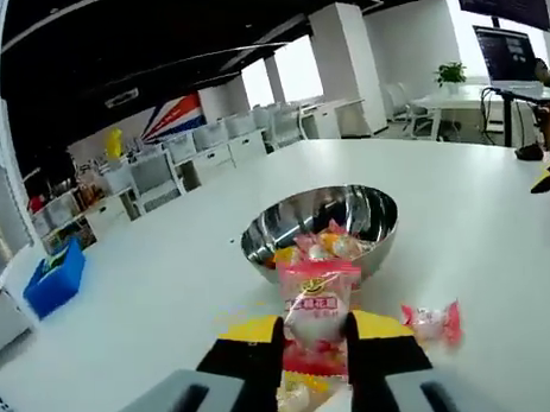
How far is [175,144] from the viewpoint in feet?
7.05

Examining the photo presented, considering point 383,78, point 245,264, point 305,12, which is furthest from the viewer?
point 383,78

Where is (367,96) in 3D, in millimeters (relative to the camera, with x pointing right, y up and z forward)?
(1545, 1883, 3789)

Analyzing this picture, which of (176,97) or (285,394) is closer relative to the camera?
(285,394)

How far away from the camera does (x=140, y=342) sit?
0.31 metres

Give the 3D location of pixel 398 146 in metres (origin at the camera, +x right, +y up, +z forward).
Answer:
(0.424, 0.206, 0.775)

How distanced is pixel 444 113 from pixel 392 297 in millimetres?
2427

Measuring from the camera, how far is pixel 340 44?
3.48m

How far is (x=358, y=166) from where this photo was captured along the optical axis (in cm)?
70.7

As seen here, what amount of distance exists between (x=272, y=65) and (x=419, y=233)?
6219 mm

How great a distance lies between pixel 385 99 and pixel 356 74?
98.1 cm

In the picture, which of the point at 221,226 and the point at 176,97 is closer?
the point at 221,226

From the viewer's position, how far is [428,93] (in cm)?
370.0

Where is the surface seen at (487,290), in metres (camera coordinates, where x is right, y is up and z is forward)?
(0.243, -0.105, 0.202)

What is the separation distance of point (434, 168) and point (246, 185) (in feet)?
1.96

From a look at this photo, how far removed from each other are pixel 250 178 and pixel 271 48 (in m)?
5.71

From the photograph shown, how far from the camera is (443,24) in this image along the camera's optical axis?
2.75 meters

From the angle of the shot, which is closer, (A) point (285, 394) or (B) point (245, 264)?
(A) point (285, 394)

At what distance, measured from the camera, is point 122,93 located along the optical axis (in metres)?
4.85

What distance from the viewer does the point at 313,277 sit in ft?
0.38

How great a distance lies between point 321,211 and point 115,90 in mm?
6335

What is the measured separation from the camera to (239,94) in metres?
6.19

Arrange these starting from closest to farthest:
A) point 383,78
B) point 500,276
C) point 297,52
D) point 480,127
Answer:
point 500,276 < point 480,127 < point 383,78 < point 297,52
